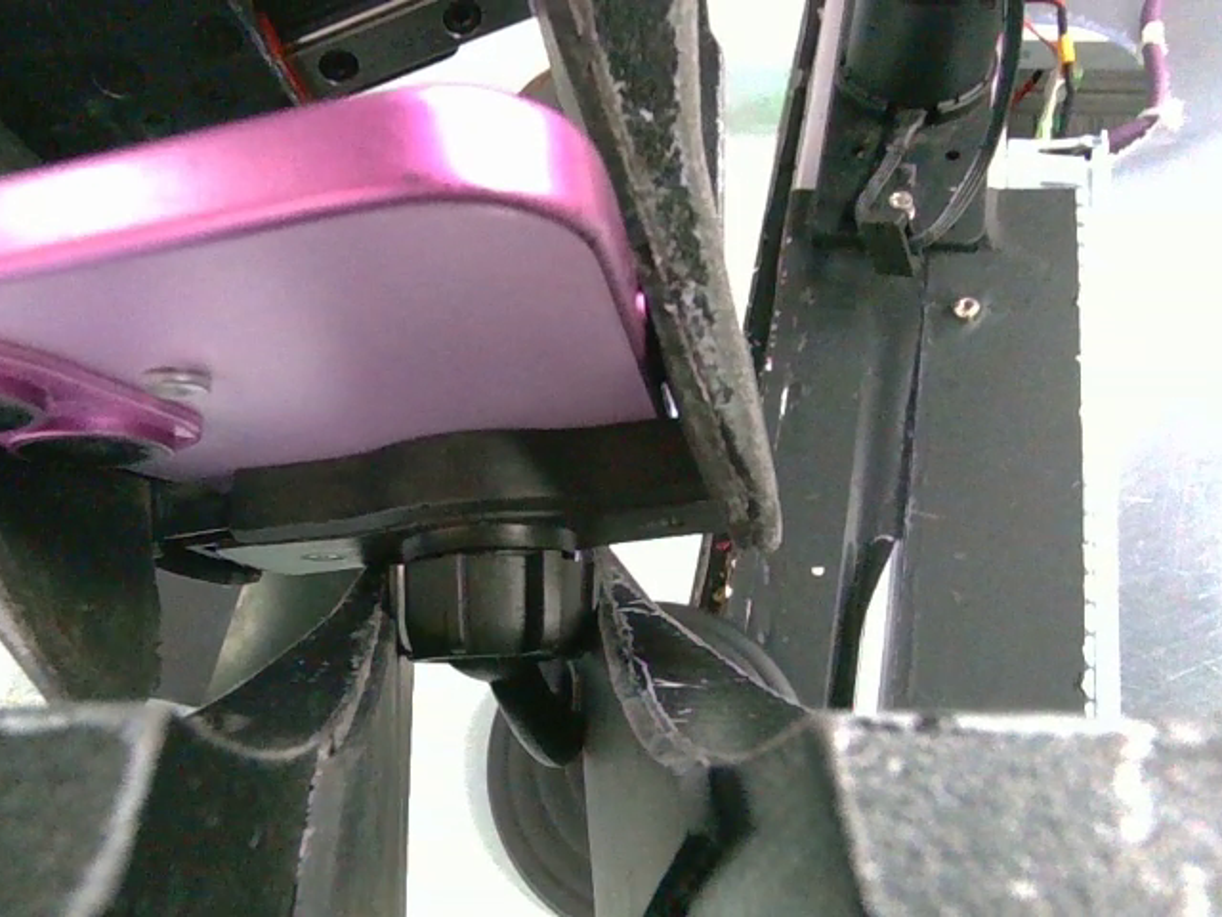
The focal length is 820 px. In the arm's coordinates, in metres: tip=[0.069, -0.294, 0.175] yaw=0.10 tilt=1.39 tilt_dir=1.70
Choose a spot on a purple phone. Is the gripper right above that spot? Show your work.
Purple phone: at (325, 281)
Where the gripper would land: (511, 558)
Offset right in the picture ≈ 0.004 m
Offset up in the picture ≈ -0.016 m (measured parallel to the ground, though from here the point appears above the landing spot)
Picture right, in the arm's axes = (cos(yaw), sin(yaw)) = (cos(0.10), sin(0.10)) = (0.995, 0.100)
Picture up, in the arm's axes = (-sin(yaw), cos(yaw)) = (-0.100, 0.995)
Move = offset right × picture right + offset up × picture up = 0.004 × (0.995, 0.100) + (-0.016) × (-0.100, 0.995) = (0.006, -0.016) m
New position = tip + move = (0.069, -0.294) + (0.006, -0.016) = (0.075, -0.310) m
Length of the move = √(0.006² + (-0.016)²) = 0.017 m
Lined up (within 0.02 m)? 0.017 < 0.02, so yes
